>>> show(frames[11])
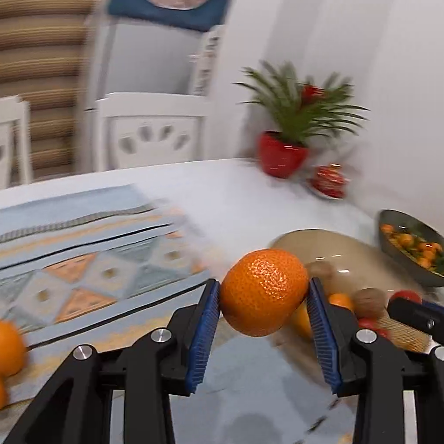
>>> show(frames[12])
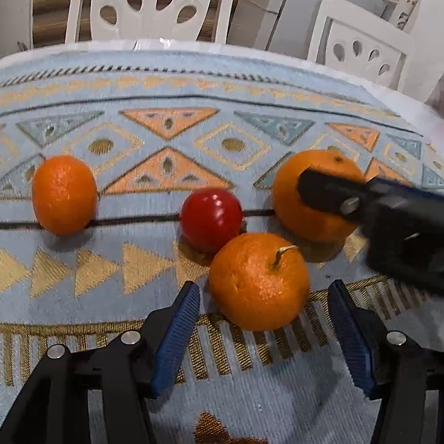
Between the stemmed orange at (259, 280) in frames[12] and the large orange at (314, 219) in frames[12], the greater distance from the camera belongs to the large orange.
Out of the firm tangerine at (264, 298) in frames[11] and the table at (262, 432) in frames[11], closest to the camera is the firm tangerine.
